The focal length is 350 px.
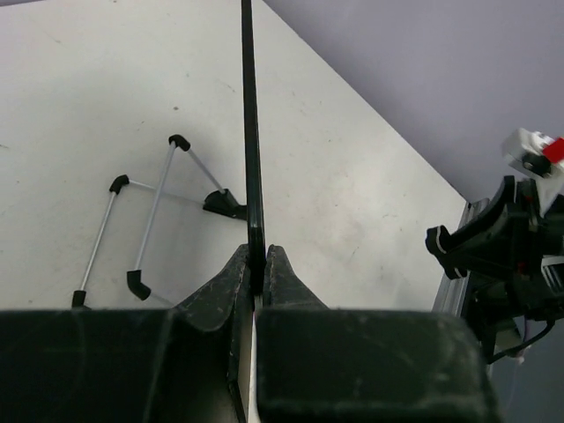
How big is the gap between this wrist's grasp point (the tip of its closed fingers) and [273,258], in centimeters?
2.7

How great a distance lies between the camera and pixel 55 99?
0.401 meters

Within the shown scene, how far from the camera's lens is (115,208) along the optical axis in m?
0.376

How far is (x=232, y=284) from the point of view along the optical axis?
0.323ft

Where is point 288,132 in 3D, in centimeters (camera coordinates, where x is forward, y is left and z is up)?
(56.8, -2.2, 13.5)

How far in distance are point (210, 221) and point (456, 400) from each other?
0.406m

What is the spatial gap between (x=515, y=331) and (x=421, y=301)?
7.30 inches

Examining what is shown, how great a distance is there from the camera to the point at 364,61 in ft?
2.413

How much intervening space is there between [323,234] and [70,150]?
1.101 ft

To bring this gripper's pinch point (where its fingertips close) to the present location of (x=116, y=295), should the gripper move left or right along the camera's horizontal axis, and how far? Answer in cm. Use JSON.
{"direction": "left", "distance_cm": 14.9}

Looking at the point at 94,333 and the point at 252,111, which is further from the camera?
the point at 252,111

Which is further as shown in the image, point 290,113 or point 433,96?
point 433,96

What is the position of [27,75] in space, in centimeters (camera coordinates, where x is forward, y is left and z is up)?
(39.8, 28.8, 16.2)

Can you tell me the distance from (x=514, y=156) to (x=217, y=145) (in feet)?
1.148

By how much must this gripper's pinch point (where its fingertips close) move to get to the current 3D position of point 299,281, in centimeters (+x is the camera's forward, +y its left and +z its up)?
(-4.8, -1.2, -0.3)

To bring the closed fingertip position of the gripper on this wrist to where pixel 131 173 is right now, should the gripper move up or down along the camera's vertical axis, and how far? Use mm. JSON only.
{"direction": "up", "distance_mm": 65}

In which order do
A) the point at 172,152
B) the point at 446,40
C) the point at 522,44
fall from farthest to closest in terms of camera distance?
the point at 446,40
the point at 522,44
the point at 172,152

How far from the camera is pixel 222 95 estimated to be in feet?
1.759

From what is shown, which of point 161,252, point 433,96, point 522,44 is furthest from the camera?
point 433,96

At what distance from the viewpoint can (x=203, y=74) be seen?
0.538 meters

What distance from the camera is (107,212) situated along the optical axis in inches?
14.34

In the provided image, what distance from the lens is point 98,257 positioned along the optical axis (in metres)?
0.344

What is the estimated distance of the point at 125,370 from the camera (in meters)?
0.031

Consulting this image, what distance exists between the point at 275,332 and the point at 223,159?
0.458 meters

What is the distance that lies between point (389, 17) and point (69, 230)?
66.7 cm

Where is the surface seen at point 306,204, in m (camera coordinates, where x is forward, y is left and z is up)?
(0.513, -0.046, 0.016)

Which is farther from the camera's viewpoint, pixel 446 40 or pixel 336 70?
pixel 336 70
